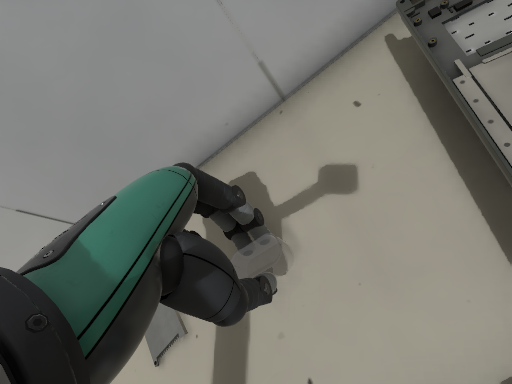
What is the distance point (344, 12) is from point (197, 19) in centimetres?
14.0

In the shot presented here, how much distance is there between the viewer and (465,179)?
179 millimetres

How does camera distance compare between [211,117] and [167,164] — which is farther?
[167,164]

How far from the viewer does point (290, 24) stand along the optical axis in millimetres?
234

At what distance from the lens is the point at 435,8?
7.18 inches

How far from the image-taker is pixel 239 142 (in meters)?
0.31

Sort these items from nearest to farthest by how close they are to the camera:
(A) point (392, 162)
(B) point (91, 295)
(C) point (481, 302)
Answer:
(B) point (91, 295) → (C) point (481, 302) → (A) point (392, 162)

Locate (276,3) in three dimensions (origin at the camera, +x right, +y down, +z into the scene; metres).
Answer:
(0.017, -0.160, 0.217)

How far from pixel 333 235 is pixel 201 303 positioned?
0.459 ft

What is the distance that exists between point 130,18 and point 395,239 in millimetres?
255

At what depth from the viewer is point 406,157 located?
204mm

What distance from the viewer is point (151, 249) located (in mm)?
86

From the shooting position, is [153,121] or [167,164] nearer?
[153,121]

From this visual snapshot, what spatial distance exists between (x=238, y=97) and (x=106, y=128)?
135mm

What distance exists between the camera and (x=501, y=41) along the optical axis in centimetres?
15.4

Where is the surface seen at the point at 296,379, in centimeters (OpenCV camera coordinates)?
(3.0, 13.7, 18.8)

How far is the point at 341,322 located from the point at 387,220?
0.08 metres

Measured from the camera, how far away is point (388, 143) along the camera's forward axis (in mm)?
215

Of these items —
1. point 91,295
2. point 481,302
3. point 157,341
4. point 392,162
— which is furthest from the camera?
point 157,341

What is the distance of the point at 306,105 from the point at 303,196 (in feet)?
0.34

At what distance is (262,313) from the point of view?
21.8cm

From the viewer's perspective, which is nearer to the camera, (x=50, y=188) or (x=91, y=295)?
(x=91, y=295)

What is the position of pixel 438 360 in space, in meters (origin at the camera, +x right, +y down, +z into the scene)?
(0.109, 0.101, 0.153)
